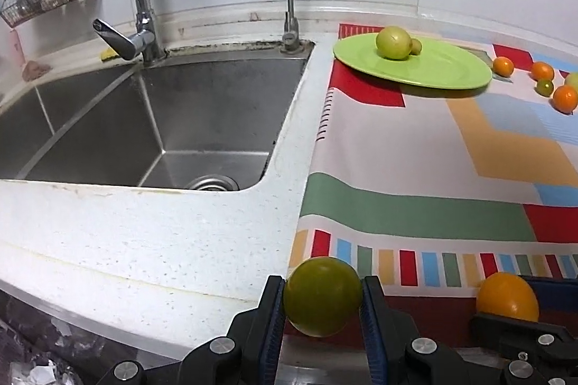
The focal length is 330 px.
Quick check: is the green fruit at 322,297 too wide for fingers that open to 5 centimetres?
no
Using the green plate at 437,68 as the origin, is the patchwork cloth at 485,171 up or down along the image's vertical axis?
down
Horizontally in the image, is the patchwork cloth at 485,171 on the left or the right of the yellow-green fruit at 392,42?
right
Someone wants to drag the steel double sink at 199,119 to the green fruit at 322,297. Do they drag it right or left in the picture?
right
Which side of the image would the green plate at 437,68 move toward on its way to the steel double sink at 199,119, the left or the right?
left
